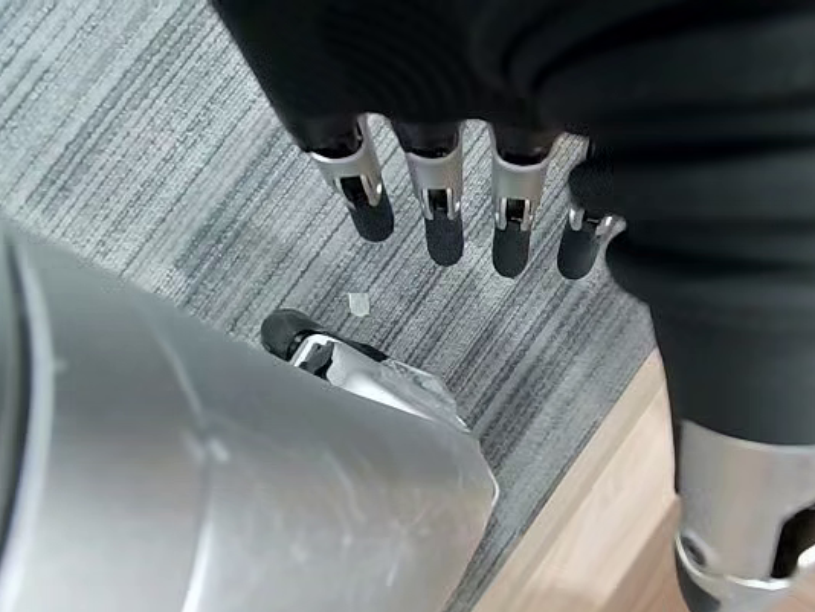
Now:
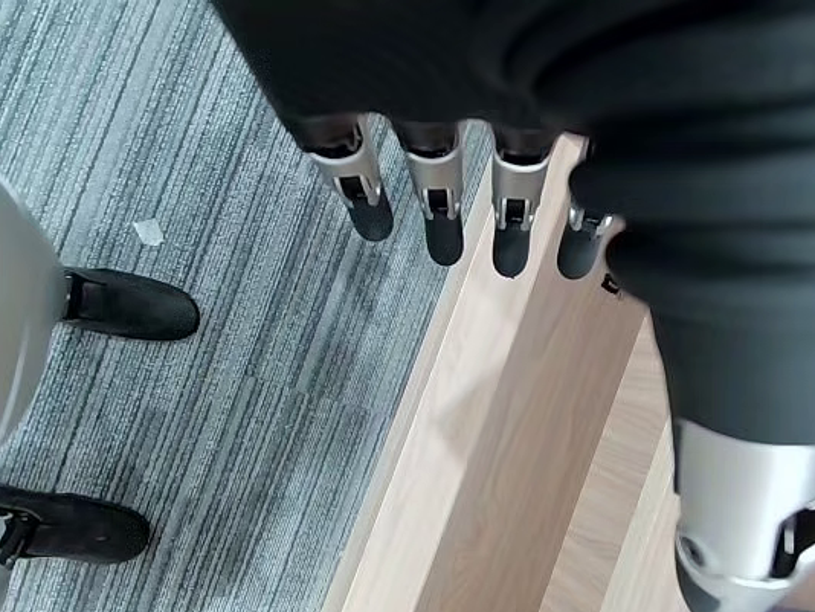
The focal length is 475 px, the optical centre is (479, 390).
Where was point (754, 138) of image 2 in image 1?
on the gripper
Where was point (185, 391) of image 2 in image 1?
hidden
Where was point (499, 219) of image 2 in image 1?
on the gripper
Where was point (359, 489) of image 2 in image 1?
[466, 604]
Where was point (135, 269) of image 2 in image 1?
[333, 333]
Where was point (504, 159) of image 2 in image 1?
on the gripper
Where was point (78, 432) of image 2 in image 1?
hidden
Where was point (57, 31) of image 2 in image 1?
hidden
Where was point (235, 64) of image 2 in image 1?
[478, 167]
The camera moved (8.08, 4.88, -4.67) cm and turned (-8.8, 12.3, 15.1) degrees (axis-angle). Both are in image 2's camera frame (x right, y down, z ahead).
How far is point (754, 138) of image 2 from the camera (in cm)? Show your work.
Same point in image 1: it moves with the camera, so can't triangulate
Depth by eye ≈ 4.4 cm
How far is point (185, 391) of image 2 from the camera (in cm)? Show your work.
Same point in image 1: hidden, so can't triangulate
Depth by eye ≈ 55.2 cm
